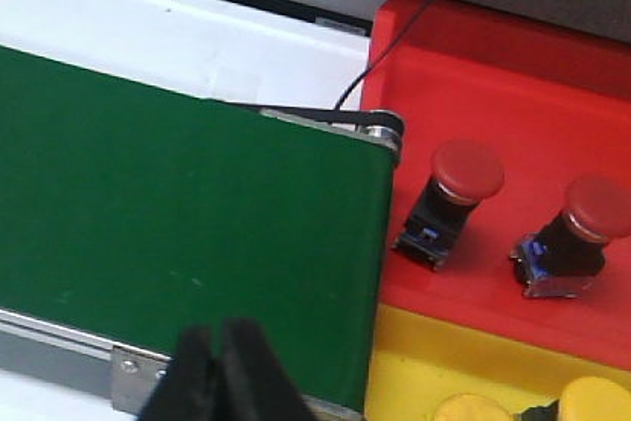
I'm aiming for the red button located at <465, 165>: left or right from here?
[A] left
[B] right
B
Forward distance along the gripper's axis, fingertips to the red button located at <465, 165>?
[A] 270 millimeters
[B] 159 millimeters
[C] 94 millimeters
A
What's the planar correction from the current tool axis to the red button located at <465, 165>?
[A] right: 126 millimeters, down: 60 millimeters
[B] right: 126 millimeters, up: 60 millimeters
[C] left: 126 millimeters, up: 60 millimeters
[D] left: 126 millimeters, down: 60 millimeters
A
